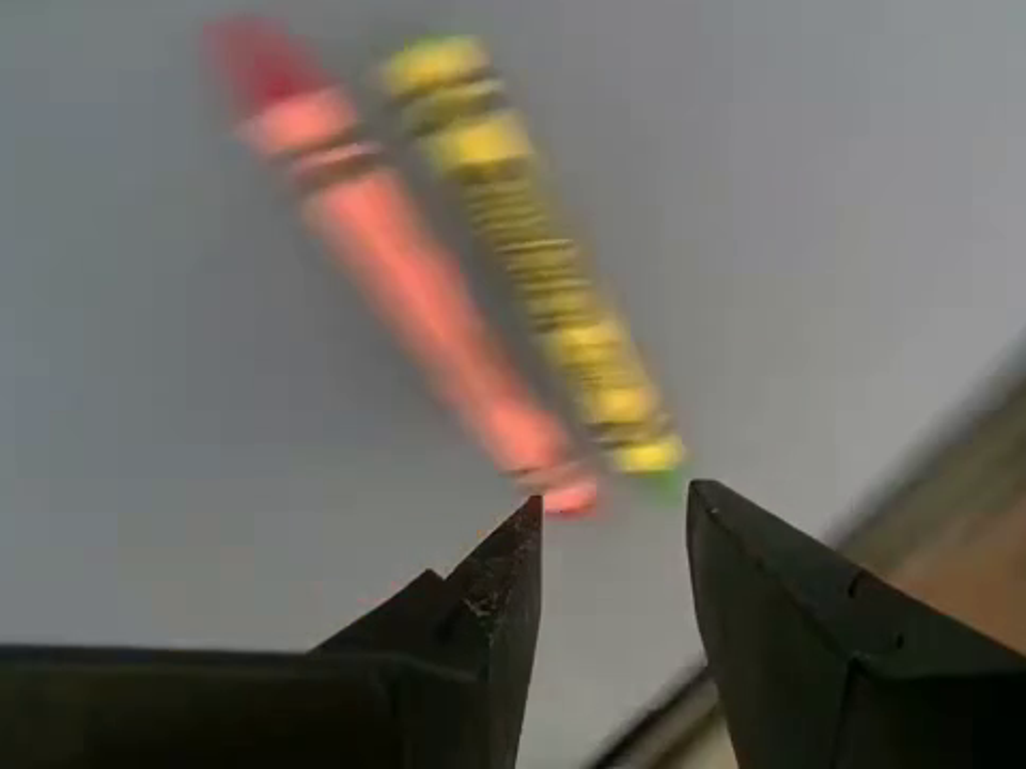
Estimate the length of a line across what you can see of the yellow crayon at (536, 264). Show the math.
Actual span ~ 7.9 cm
Endpoints: (417, 41), (648, 475)
Span in the image = sqrt((648 - 417)**2 + (475 - 41)**2) = 492 px
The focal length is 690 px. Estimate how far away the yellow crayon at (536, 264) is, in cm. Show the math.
Depth = focal length * actual span / span in the image = 690 * 7.9 / 492 = 11.1 cm
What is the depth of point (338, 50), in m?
0.093
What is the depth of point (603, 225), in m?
0.114
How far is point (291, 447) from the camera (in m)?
0.112
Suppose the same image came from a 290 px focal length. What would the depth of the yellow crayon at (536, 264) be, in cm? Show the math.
Depth = focal length * actual span / span in the image = 290 * 7.9 / 492 = 4.7 cm
